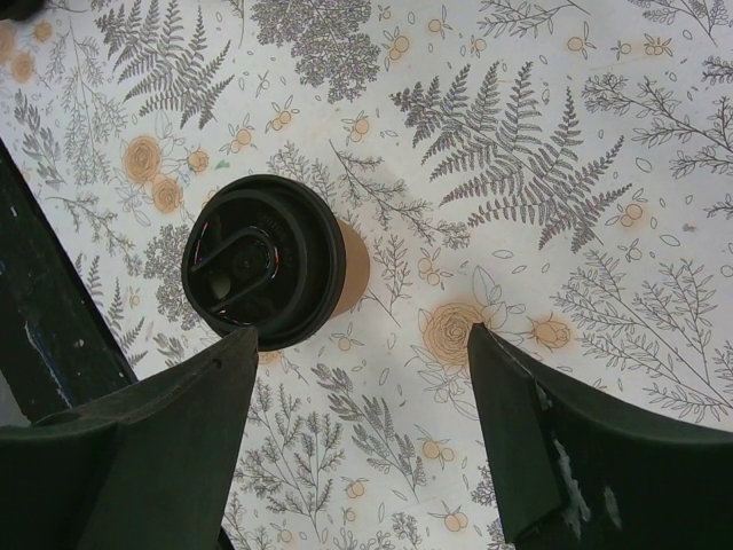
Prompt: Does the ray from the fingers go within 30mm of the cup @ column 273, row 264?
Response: No.

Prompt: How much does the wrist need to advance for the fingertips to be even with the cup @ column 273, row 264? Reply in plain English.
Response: About 59mm along the axis.

